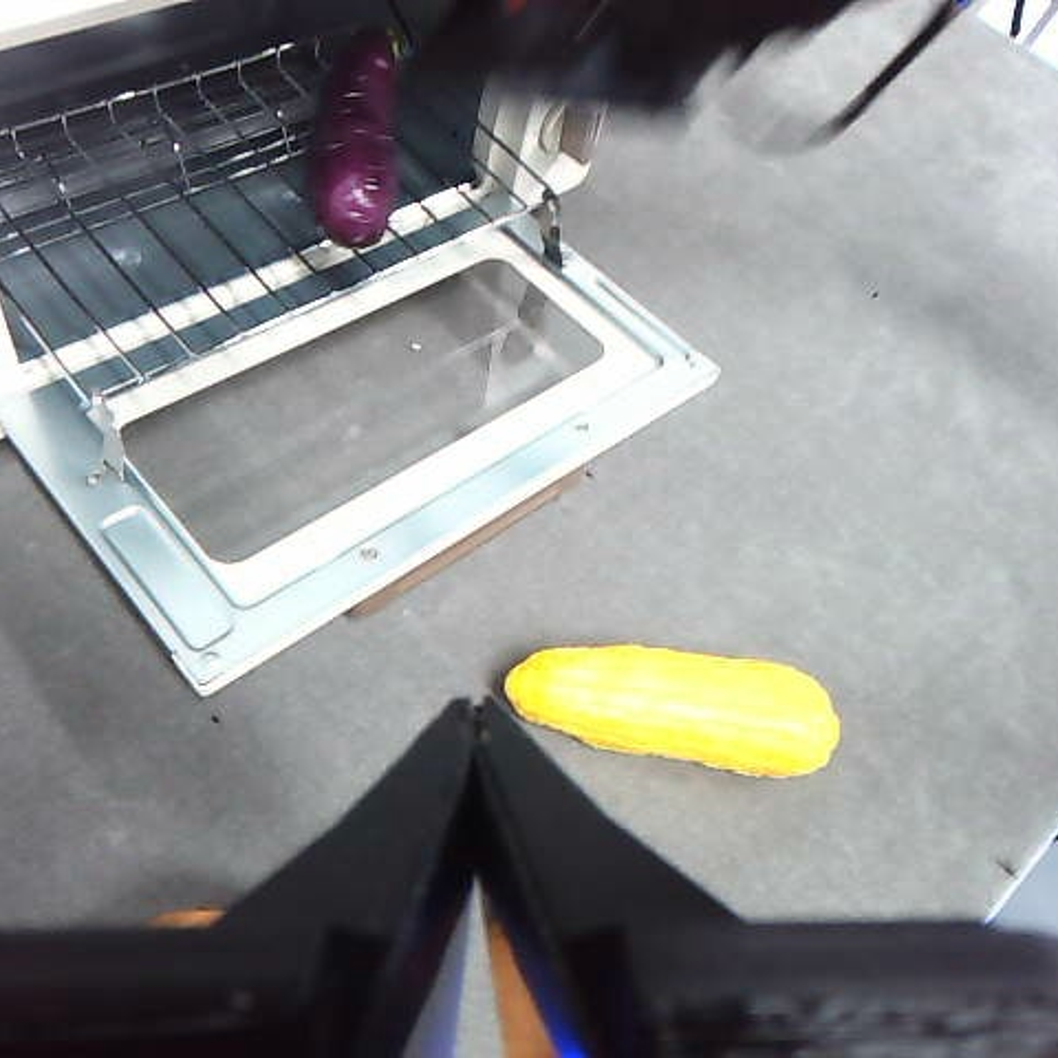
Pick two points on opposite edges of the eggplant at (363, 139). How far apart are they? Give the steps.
True span ≈ 4.0 cm
Opposite edges: (312, 139), (393, 140)
Span in the image = √((393 - 312)² + (140 - 139)²) = 81 px
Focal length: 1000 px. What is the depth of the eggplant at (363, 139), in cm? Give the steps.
Distance from the camera = focal length × true span / span in the image = 1000 × 4.0 / 81 = 49.4 cm
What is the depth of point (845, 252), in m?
0.634
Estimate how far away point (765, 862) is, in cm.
40.2
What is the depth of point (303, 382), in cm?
50.8
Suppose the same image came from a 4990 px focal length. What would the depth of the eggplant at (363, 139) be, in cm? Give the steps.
Distance from the camera = focal length × true span / span in the image = 4990 × 4.0 / 81 = 246.4 cm
